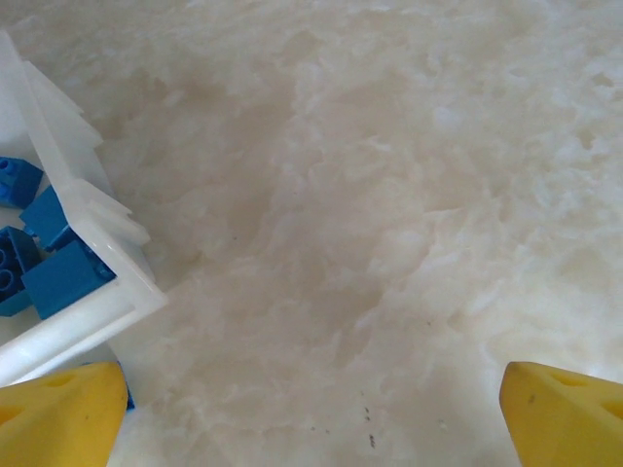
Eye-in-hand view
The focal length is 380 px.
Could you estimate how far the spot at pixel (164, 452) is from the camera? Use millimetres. Approximately 222 millimeters.
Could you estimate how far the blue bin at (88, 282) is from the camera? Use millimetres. Approximately 221 millimeters.
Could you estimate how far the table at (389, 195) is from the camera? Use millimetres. Approximately 252 millimeters.
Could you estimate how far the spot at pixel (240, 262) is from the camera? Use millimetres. Approximately 250 millimeters.
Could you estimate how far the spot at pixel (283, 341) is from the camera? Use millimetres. Approximately 233 millimeters.
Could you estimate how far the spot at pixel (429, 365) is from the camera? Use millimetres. Approximately 220 millimeters.
